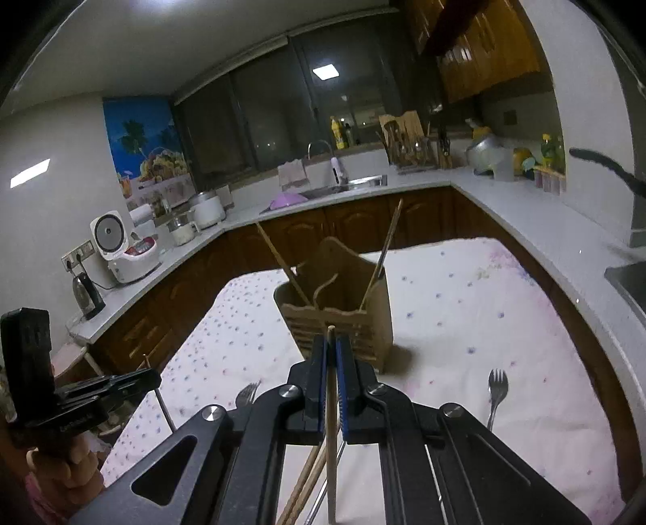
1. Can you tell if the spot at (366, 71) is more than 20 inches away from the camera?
Yes.
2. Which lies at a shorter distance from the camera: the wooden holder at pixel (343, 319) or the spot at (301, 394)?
The spot at (301, 394).
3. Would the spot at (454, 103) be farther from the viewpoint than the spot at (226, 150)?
No.
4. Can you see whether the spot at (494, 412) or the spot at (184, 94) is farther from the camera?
The spot at (184, 94).
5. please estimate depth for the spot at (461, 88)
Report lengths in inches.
40 inches.
